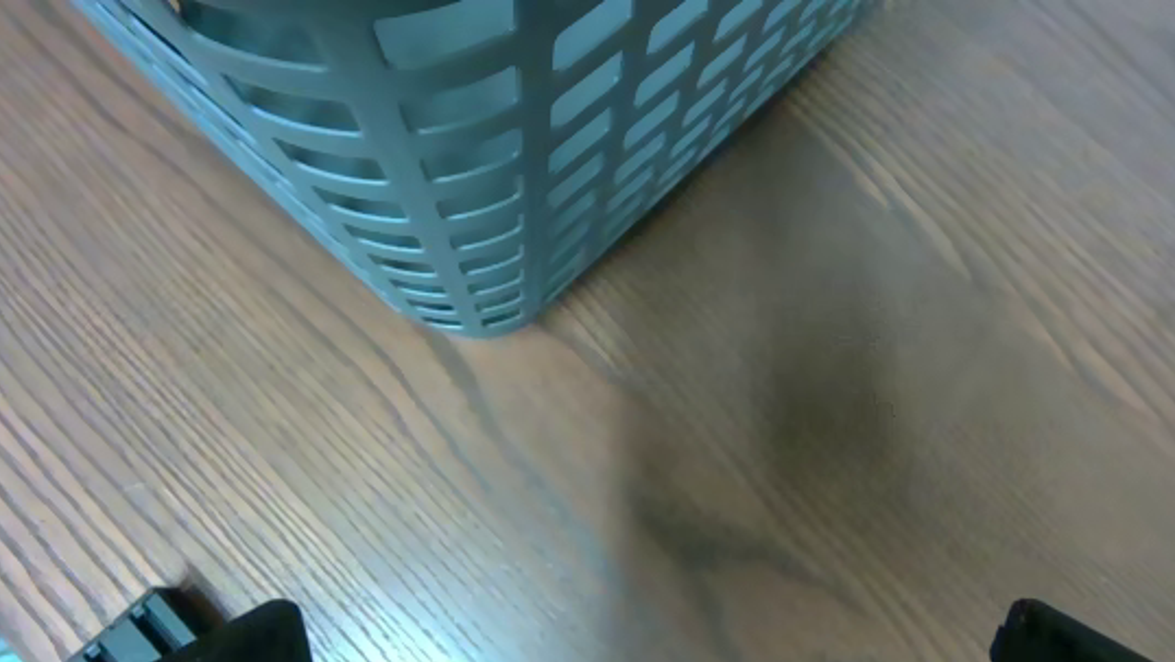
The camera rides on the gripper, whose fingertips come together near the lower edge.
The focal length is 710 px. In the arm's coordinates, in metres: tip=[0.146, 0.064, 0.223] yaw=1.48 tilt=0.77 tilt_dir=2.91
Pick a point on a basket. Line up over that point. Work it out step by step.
Basket: pixel (464, 132)
Where the gripper would land: (575, 626)
Offset right in the picture ≈ -0.036 m
Offset up in the picture ≈ 0.107 m
Picture right, in the arm's axes = (cos(yaw), sin(yaw)) = (cos(1.48), sin(1.48)) = (0.091, 0.996)
Picture up, in the arm's axes = (-sin(yaw), cos(yaw)) = (-0.996, 0.091)
Move = offset right * picture right + offset up * picture up = -0.036 * (0.091, 0.996) + 0.107 * (-0.996, 0.091) = (-0.110, -0.026) m
Target = tip + move = (0.146, 0.064) + (-0.110, -0.026) = (0.036, 0.038) m
Distance to move = sqrt((-0.110)^2 + (-0.026)^2) = 0.113 m
Lined up already (within 0.02 m)? 0.113 >= 0.02, so no
